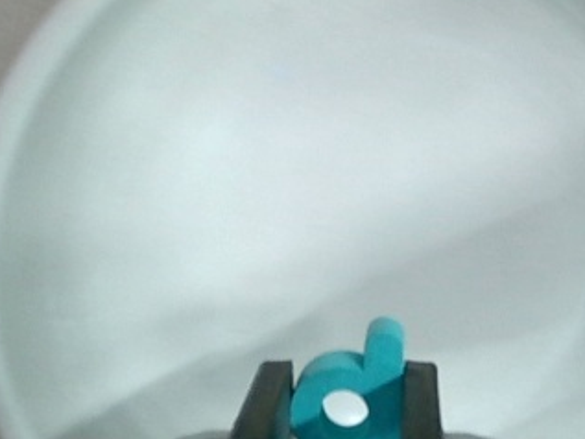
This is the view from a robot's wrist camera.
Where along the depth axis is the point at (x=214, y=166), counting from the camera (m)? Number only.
0.182
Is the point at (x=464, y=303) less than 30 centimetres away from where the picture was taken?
yes
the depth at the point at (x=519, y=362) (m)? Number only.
0.203
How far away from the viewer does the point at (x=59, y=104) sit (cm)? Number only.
16.4
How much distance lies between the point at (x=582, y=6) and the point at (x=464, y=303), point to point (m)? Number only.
0.086
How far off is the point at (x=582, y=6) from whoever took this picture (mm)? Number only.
164
